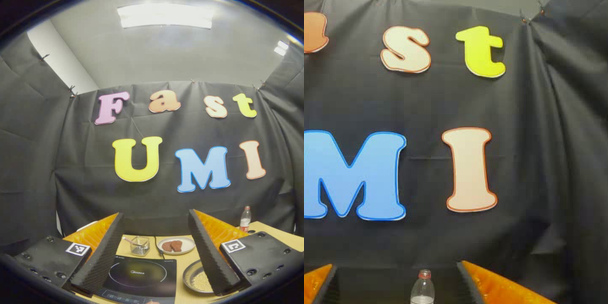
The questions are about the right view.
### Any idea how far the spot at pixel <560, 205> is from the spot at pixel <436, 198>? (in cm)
The distance is about 40.3cm.

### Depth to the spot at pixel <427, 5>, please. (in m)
It's roughly 1.036m from the lens.

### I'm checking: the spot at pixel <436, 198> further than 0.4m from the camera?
yes

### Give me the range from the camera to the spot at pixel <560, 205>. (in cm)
82.6cm or so.

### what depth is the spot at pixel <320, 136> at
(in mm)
About 749mm.

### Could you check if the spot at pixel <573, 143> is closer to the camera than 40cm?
no

